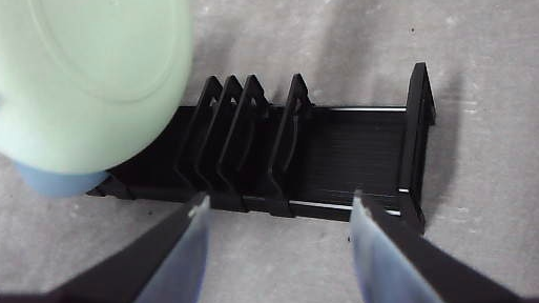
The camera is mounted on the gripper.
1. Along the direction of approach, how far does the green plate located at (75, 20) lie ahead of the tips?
19.2 cm
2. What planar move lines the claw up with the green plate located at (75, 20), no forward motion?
12.9 cm to the left, then 1.9 cm up
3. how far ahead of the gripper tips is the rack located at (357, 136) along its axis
31.5 cm
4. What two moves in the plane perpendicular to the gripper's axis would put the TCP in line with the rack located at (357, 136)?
7.4 cm to the right, then 11.5 cm down
